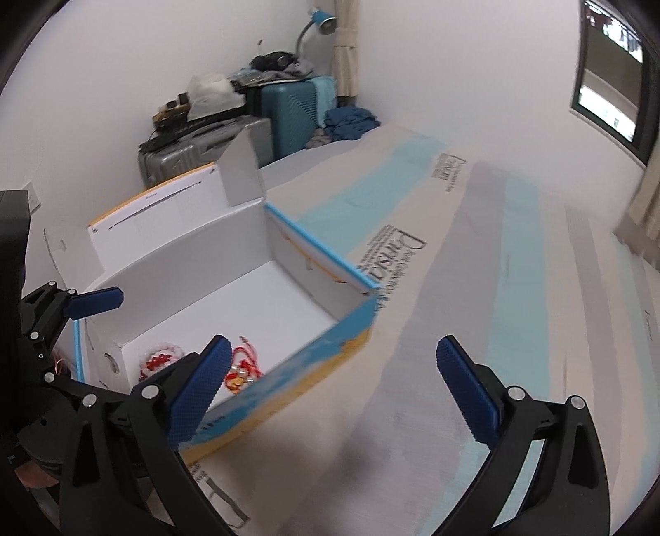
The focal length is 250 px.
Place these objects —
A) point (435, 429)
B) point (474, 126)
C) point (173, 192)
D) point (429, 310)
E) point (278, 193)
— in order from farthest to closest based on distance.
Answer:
point (474, 126) → point (278, 193) → point (173, 192) → point (429, 310) → point (435, 429)

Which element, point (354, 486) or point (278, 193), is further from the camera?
point (278, 193)

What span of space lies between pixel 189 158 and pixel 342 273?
607 mm

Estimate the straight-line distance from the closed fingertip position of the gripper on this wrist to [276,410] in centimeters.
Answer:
20.0

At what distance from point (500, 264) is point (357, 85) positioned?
39.26 inches

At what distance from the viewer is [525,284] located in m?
0.46

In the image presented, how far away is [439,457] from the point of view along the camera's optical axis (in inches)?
9.02

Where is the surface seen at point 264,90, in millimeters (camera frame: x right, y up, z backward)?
(-263, 651, -735)

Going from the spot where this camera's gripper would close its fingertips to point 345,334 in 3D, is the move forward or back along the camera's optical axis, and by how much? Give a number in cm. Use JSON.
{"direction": "forward", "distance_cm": 12.4}

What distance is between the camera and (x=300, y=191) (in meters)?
0.65

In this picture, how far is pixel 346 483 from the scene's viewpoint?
0.687 ft

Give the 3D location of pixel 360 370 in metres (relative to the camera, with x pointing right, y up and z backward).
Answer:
(0.031, -0.133, -0.314)

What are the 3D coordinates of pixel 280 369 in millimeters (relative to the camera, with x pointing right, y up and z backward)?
(-47, -85, -199)

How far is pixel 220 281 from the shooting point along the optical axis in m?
0.39

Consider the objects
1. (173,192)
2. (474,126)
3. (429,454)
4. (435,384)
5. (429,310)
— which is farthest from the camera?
(474,126)

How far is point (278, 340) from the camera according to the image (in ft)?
1.11

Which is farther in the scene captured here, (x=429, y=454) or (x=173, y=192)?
(x=173, y=192)

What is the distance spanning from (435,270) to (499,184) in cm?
60.1

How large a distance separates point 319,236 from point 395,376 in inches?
12.44

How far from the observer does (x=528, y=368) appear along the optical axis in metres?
0.31

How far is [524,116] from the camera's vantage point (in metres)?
0.68

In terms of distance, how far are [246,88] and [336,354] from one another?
937 mm

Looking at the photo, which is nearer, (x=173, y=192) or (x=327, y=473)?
(x=327, y=473)

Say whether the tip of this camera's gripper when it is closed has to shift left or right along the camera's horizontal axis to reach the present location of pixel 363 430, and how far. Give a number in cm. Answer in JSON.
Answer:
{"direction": "right", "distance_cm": 3.1}

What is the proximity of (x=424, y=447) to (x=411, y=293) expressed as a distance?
255 mm

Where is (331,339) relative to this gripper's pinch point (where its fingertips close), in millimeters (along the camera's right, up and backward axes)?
(-6, -30, -106)

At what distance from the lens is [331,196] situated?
0.64 m
